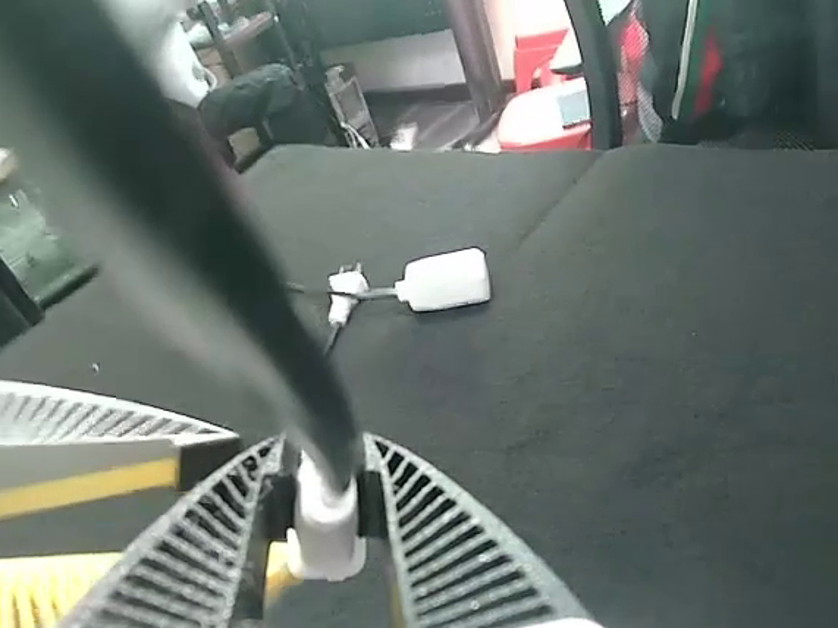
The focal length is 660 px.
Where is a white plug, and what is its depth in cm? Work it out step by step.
Position in the image: (448, 280)
Edges: (395, 289), (487, 273)
Span in the image = sqrt((487 - 395)^2 + (289 - 273)^2) = 93 px
Actual span ≈ 5.9 cm
Depth = focal length * actual span / span in the image = 660 * 5.9 / 93 = 41.9 cm
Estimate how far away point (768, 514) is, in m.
0.237
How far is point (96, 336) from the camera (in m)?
0.532
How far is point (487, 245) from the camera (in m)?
0.426
